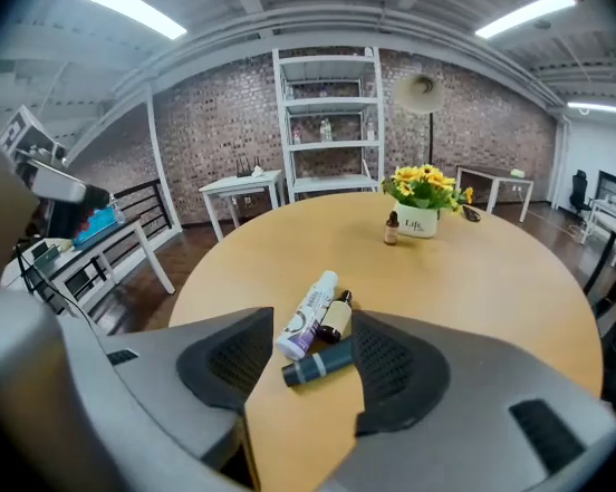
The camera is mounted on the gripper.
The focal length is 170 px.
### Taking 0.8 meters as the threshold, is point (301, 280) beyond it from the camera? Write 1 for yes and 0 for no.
0

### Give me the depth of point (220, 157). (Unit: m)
Approximately 2.11 meters.

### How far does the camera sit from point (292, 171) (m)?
Roughly 2.06 meters from the viewpoint.

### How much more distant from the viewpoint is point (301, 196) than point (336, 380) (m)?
Point (301, 196) is 2.16 meters farther back.

